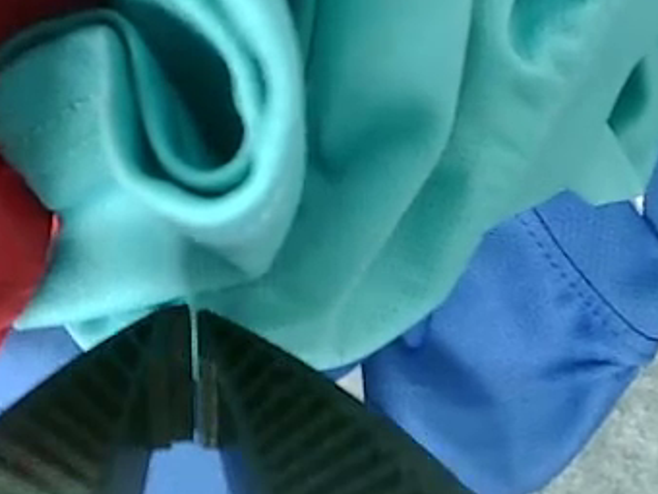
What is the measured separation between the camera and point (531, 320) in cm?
22.2

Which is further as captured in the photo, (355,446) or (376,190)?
(376,190)

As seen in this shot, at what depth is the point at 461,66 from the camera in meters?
0.12

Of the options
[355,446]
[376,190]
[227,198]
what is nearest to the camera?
[227,198]

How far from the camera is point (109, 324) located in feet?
0.46

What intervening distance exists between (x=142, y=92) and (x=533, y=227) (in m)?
0.14

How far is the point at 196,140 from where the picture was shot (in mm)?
104

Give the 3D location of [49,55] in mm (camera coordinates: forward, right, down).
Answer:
(105, -35, -24)

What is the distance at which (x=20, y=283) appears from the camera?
0.12m

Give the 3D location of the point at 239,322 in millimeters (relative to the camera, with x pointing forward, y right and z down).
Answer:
(128, -13, 11)

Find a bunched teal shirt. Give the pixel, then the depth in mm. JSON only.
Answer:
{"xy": [399, 4], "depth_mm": 107}

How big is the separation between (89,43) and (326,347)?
2.21 inches

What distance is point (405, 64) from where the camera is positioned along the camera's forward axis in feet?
0.37

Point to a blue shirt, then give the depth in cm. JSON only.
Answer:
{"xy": [552, 316], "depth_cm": 22.1}

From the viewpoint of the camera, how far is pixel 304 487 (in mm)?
93

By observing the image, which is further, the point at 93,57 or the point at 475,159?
the point at 475,159

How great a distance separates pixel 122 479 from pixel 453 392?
0.446 feet

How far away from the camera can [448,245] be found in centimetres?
13.4

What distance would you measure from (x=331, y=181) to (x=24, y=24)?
46 mm
